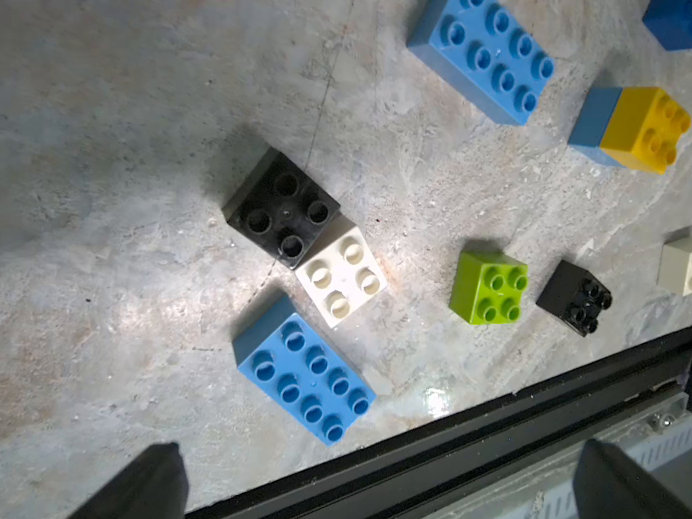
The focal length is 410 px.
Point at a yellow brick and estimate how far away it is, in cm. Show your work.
Location: (650, 121)
Opposite edges: (612, 114), (677, 141)
Apparent size = √((677 - 612)² + (141 - 114)²) = 70 px
True size ≈ 3.6 cm
Distance = focal length · true size / apparent size = 410 · 3.6 / 70 = 21.1 cm
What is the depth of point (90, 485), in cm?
17.1
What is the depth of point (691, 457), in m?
0.401
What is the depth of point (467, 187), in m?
0.213
